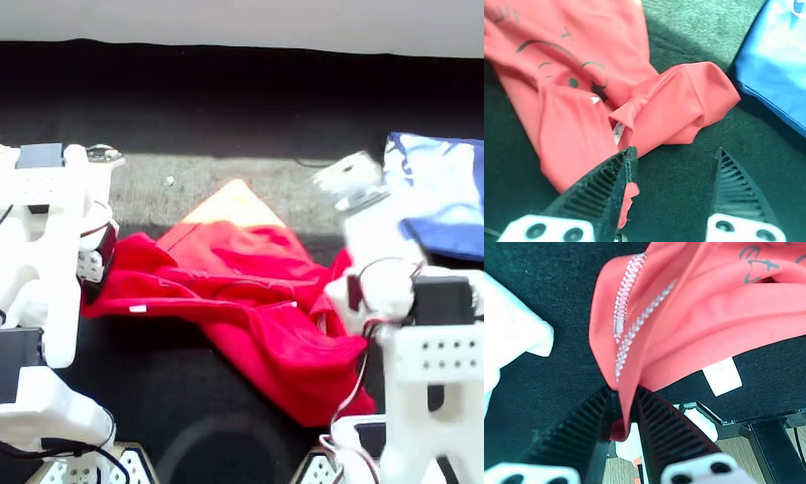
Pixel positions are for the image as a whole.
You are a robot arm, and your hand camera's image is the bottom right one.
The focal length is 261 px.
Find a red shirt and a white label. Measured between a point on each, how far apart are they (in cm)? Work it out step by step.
Red shirt: at (712, 304), depth ≈ 14.6 cm
White label: at (723, 376), depth ≈ 22.8 cm
Difference across the image ≈ 5.7 cm
Depth difference = 22.8 − 14.6 = 8.2 cm
Straight-line distance = √(difference across the image² + depth difference²) = √(5.7² + 8.2²) = 10.0 cm
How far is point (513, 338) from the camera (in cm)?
16.6
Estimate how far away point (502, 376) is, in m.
0.198
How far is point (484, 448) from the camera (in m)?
0.263
